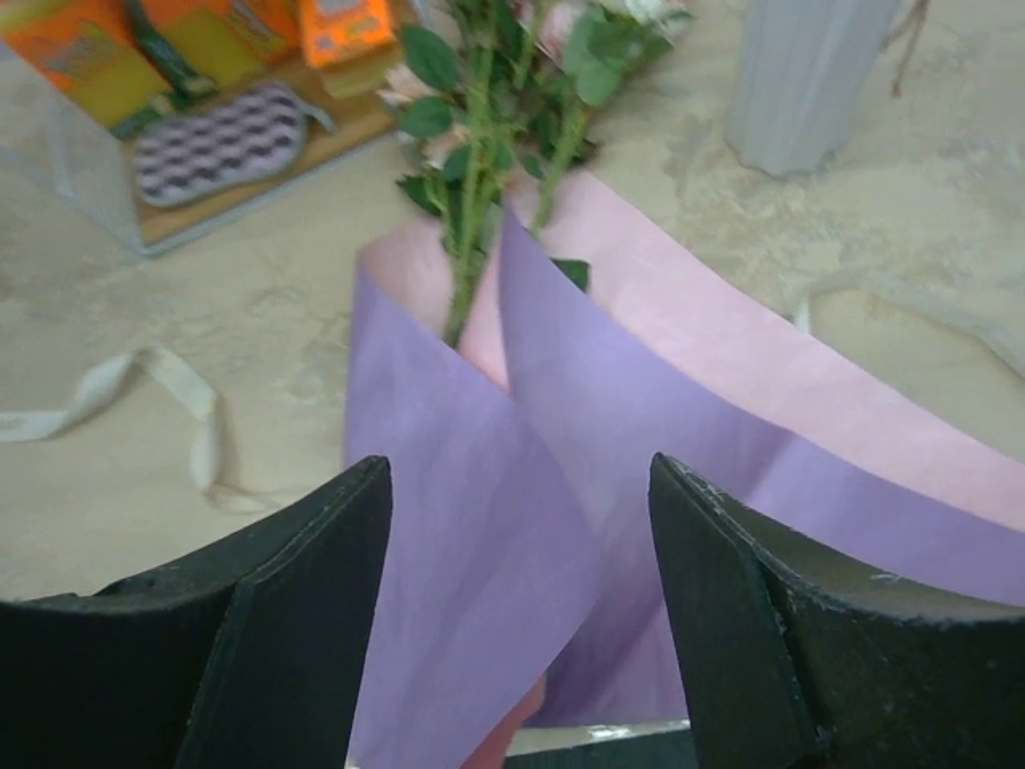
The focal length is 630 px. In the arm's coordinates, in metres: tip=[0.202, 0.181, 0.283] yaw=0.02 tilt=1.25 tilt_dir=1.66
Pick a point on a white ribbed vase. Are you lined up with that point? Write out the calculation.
White ribbed vase: at (809, 52)
Spot straight below the gripper: (608, 569)
Offset right in the picture ≈ 0.134 m
Offset up in the picture ≈ 0.268 m
Picture right, in the arm's axes = (cos(yaw), sin(yaw)) = (cos(0.02), sin(0.02)) = (1.000, 0.020)
Picture up, in the arm's axes = (-sin(yaw), cos(yaw)) = (-0.020, 1.000)
Move = offset right × picture right + offset up × picture up = 0.134 × (1.000, 0.020) + 0.268 × (-0.020, 1.000) = (0.129, 0.271) m
New position = tip + move = (0.202, 0.181) + (0.129, 0.271) = (0.331, 0.452) m
Length of the move = √(0.129² + 0.271²) = 0.300 m
Lined up (within 0.02 m)? 0.300 ≥ 0.02, so no
